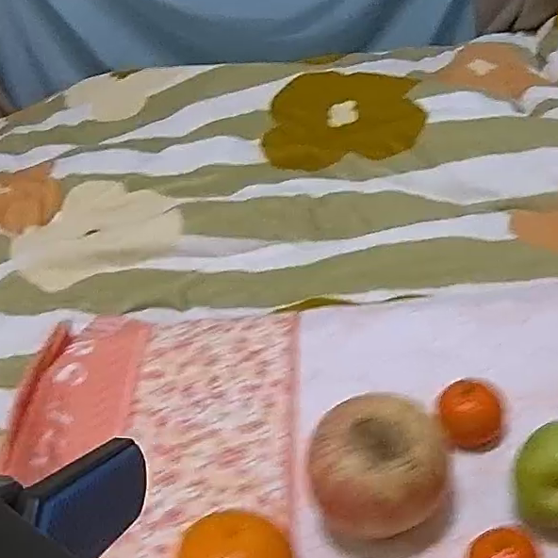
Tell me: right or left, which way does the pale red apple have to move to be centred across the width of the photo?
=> Left.
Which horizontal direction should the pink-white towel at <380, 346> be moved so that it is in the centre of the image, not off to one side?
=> Left.
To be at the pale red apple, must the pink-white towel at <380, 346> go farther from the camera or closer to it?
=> Closer.
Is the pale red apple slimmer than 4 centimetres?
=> Nope.
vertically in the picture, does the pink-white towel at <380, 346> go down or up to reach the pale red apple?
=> Down.
